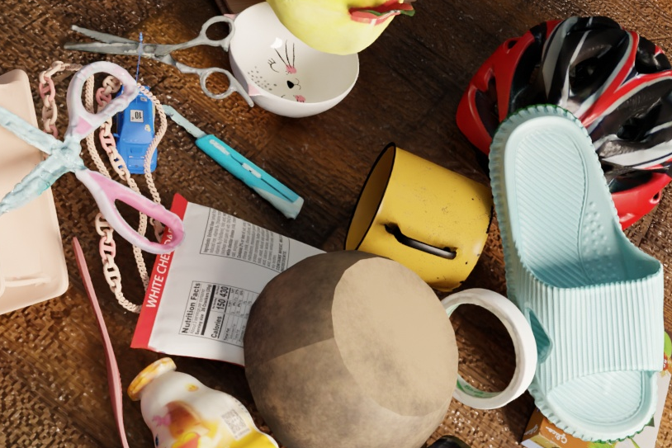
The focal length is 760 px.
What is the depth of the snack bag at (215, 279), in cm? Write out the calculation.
Edges: (235, 216), (179, 356)
Physical span ≈ 11.2 cm
Apparent span = √((235 − 179)² + (356 − 216)²) = 151 px
Distance = focal length × physical span ÷ apparent span = 760 × 11.2 ÷ 151 = 56.4 cm
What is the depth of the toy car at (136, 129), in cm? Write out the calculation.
Edges: (136, 97), (142, 174)
Physical span ≈ 6.1 cm
Apparent span = √((142 − 136)² + (174 − 97)²) = 77 px
Distance = focal length × physical span ÷ apparent span = 760 × 6.1 ÷ 77 = 60.2 cm
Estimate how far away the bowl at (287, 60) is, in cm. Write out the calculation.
Edges: (231, 21), (352, 89)
Physical span ≈ 12.3 cm
Apparent span = √((352 − 231)² + (89 − 21)²) = 139 px
Distance = focal length × physical span ÷ apparent span = 760 × 12.3 ÷ 139 = 67.3 cm
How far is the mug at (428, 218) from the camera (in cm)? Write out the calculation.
Edges: (359, 195), (483, 250)
Physical span ≈ 11.0 cm
Apparent span = √((483 − 359)² + (250 − 195)²) = 136 px
Distance = focal length × physical span ÷ apparent span = 760 × 11.0 ÷ 136 = 61.5 cm
